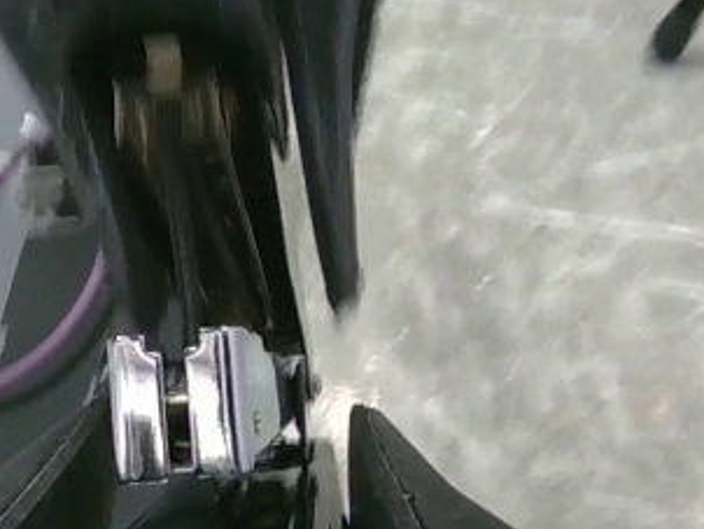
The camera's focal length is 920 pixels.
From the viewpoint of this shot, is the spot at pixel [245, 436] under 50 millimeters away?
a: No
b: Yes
a
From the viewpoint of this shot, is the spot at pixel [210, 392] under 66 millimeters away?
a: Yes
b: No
b
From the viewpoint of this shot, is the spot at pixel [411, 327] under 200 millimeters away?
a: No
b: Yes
a
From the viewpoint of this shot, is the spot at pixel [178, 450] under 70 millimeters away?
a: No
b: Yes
a
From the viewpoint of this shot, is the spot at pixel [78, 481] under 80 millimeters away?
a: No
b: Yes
a
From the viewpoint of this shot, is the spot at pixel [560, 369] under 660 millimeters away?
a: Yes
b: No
a
